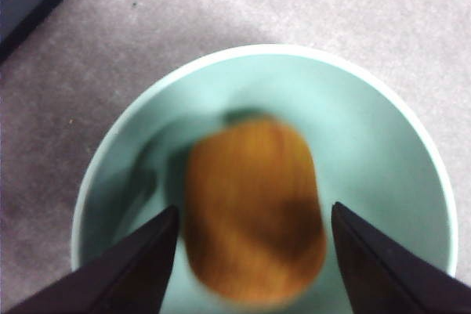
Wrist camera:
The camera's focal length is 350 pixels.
Input: To head to the bowl at (378, 164), should the dull brown oval fruit move down or up in the image?
Output: up
Input: Is the bowl at (378, 164) to the right of the gripper?
Output: yes
Input: in this photo, which way does the bowl at (378, 164) have to slide to end up at the dull brown oval fruit: right or left?
Output: left
